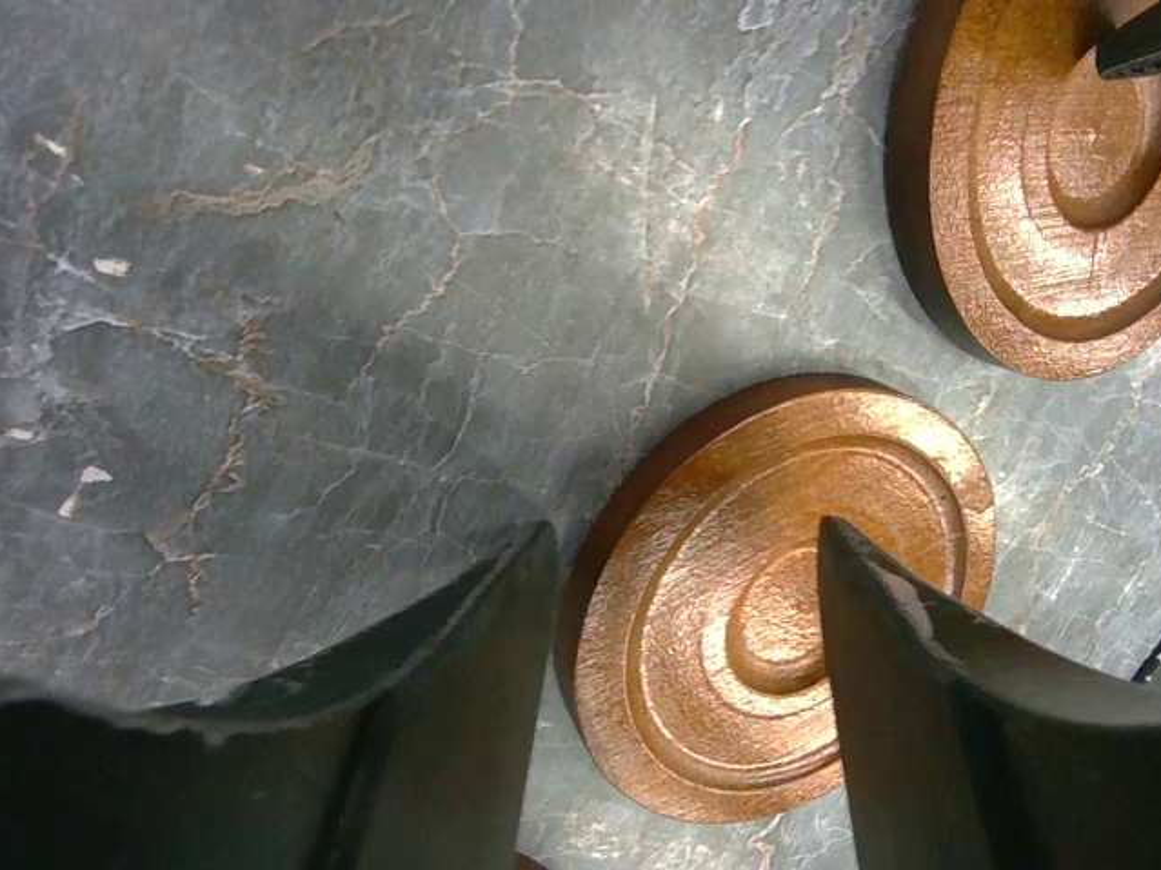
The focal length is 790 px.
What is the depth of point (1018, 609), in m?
0.228
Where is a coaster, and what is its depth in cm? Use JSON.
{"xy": [693, 645], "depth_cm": 16.6}
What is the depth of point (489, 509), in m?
0.145
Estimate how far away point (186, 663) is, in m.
0.131
